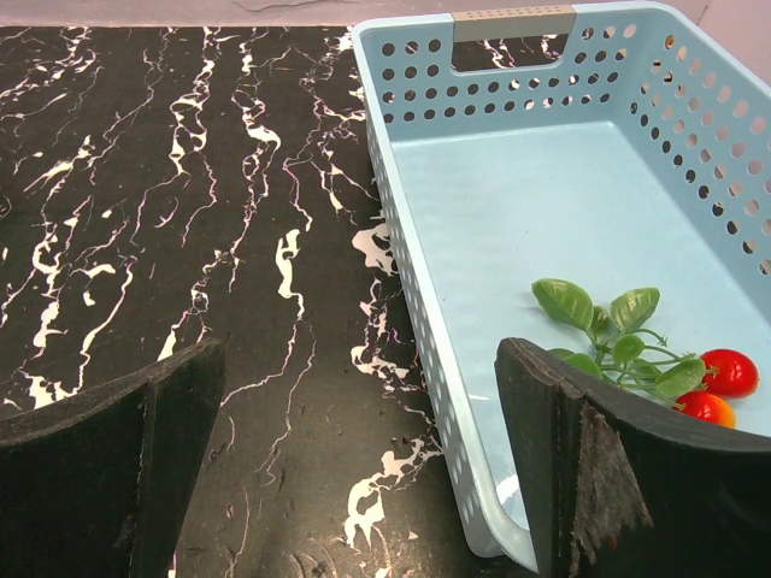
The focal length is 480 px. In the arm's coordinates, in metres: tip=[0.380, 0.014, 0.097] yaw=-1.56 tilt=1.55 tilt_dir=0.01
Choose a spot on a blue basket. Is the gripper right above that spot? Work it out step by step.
Blue basket: pixel (614, 177)
Where the gripper would land: (365, 445)
Offset right in the image ≈ 0.170 m
Offset up in the image ≈ 0.180 m
Image right, in the arm's axes = (cos(yaw), sin(yaw)) = (cos(-1.56), sin(-1.56)) = (0.011, -1.000)
Image up, in the arm's axes = (-sin(yaw), cos(yaw)) = (1.000, 0.011)
Move = offset right * image right + offset up * image up = 0.170 * (0.011, -1.000) + 0.180 * (1.000, 0.011) = (0.182, -0.168) m
New position = tip + move = (0.380, 0.014) + (0.182, -0.168) = (0.562, -0.154) m
Length of the move = sqrt(0.182^2 + (-0.168)^2) = 0.248 m
Lined up (within 0.02 m)? 0.248 >= 0.02, so no
